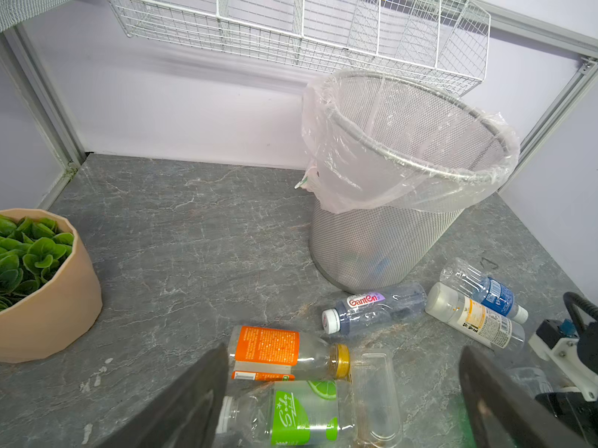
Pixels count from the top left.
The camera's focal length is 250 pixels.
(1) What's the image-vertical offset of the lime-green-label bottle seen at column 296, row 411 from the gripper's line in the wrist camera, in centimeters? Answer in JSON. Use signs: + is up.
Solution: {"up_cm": -21.7}
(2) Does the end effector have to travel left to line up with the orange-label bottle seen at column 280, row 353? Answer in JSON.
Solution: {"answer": true}
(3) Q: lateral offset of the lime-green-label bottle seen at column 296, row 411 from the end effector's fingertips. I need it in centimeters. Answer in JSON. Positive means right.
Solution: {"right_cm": -4.4}
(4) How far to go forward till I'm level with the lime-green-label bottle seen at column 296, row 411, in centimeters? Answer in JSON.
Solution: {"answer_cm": 10.2}
